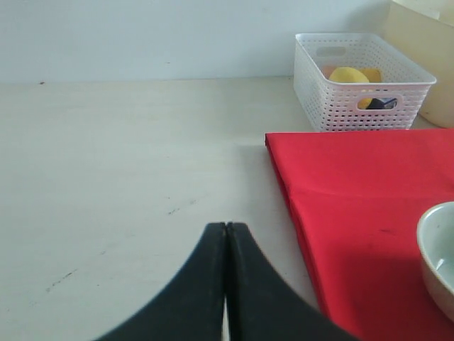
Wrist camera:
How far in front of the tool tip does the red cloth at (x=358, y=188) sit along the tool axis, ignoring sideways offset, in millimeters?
247 millimeters

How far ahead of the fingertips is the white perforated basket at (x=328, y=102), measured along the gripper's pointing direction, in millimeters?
356 millimeters

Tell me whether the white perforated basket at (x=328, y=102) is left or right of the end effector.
Right

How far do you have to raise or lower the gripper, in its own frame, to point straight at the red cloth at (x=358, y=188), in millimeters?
Down 98 millimeters

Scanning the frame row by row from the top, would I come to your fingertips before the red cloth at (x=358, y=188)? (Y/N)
N

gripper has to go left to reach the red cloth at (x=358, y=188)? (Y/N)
N

